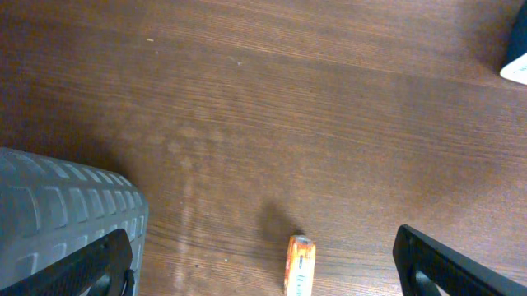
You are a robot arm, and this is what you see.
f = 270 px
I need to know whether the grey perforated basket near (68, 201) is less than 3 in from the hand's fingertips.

nope

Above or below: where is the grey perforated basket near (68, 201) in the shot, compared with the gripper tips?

above

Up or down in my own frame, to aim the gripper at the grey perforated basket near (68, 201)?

down

